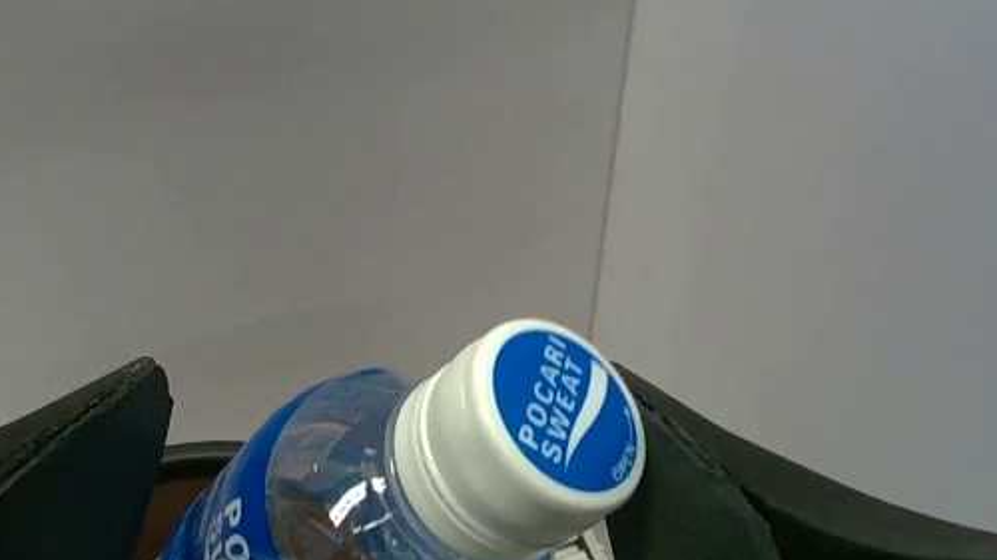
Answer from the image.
Straight-line range from the fingertips to the white cap: 62 mm.
